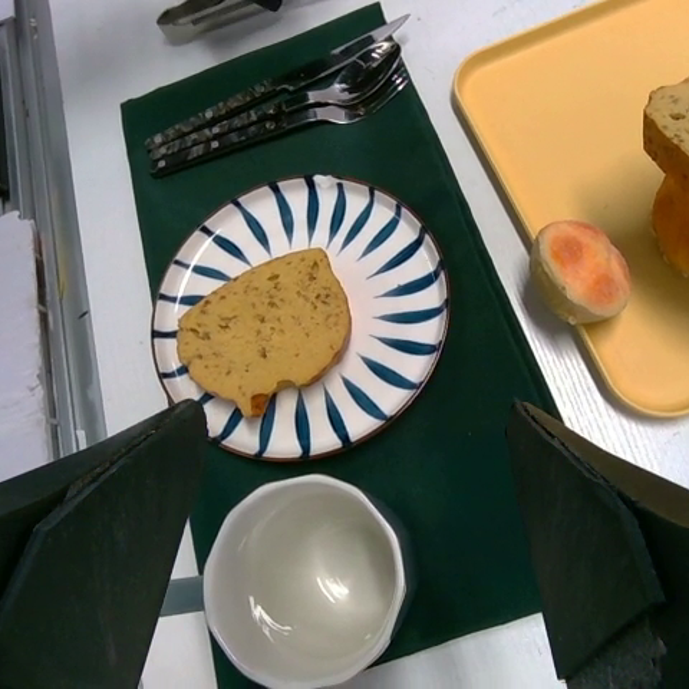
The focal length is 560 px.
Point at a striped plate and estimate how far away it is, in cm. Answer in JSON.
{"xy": [386, 261], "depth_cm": 38.0}
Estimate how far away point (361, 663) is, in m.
0.211
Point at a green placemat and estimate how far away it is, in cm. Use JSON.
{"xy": [438, 465], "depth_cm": 33.2}
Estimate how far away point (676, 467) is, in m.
0.324
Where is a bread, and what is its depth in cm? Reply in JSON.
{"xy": [269, 333], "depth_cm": 35.2}
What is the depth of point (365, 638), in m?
0.260
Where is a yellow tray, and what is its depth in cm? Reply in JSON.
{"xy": [549, 99], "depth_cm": 41.6}
